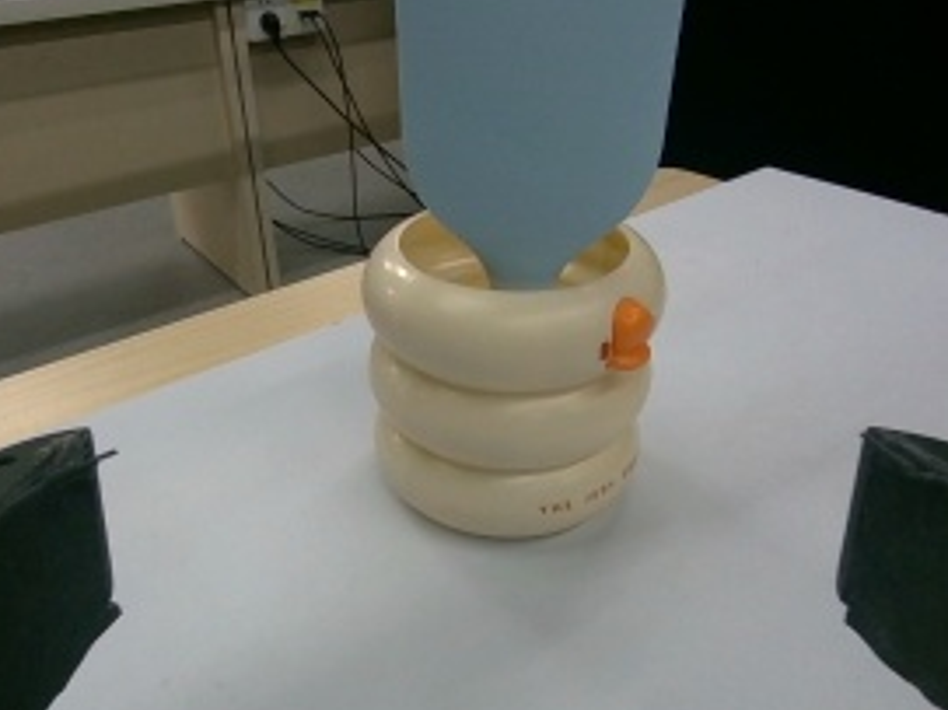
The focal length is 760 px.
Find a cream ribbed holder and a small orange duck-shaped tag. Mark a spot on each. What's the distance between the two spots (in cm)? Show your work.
Cream ribbed holder: at (508, 368), depth ≈ 23.0 cm
Small orange duck-shaped tag: at (627, 348), depth ≈ 23.0 cm
Difference in the image plane ≈ 3.7 cm
Depth difference = 23.0 - 23.0 = 0.0 cm
Straight-line distance = √(difference in the image plane² + depth difference²) = √(3.7² + 0.0²) = 3.7 cm
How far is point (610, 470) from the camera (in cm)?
26.9
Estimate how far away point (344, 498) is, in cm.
30.6
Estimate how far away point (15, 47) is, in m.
1.40
